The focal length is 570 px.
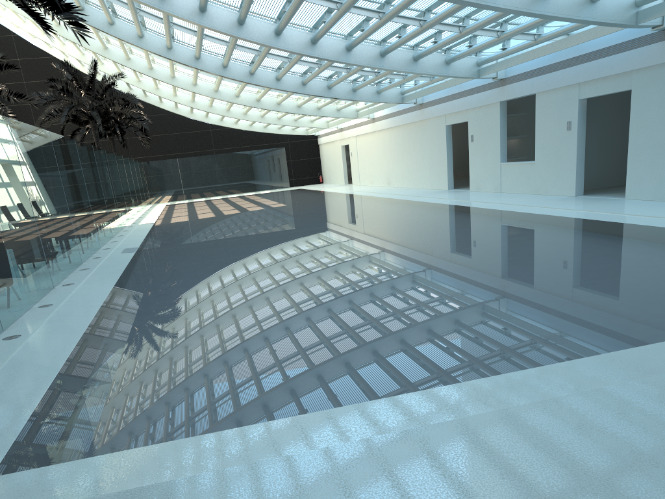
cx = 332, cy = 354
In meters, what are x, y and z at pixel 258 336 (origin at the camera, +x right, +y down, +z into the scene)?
(-0.74, -0.19, 5.63)

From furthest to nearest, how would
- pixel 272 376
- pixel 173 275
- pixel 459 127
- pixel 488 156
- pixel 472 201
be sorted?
pixel 459 127 > pixel 488 156 > pixel 472 201 > pixel 173 275 > pixel 272 376

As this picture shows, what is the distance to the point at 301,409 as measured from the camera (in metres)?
3.85

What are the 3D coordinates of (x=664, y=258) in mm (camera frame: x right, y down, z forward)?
(4068, -1175, 6934)

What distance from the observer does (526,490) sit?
2610 millimetres

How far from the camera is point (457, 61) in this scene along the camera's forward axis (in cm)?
1586

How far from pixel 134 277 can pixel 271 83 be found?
1353 cm

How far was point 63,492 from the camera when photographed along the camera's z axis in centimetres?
308

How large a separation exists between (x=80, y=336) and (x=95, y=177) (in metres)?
11.4

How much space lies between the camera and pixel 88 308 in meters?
7.72

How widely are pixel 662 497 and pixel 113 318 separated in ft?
20.7

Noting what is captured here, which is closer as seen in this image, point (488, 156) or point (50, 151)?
point (50, 151)

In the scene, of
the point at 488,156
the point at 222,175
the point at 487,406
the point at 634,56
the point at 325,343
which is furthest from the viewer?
the point at 222,175

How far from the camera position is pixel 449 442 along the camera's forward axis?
3.10m

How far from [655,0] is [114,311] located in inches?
419

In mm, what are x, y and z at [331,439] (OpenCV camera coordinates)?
(-6, 498, 3332)

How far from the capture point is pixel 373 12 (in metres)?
12.3

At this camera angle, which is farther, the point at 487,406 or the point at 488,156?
the point at 488,156

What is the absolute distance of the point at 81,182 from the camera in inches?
538

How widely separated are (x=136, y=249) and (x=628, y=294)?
11.4m

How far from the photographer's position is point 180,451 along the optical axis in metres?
3.43

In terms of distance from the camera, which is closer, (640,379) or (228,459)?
(228,459)

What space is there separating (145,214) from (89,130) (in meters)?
8.02
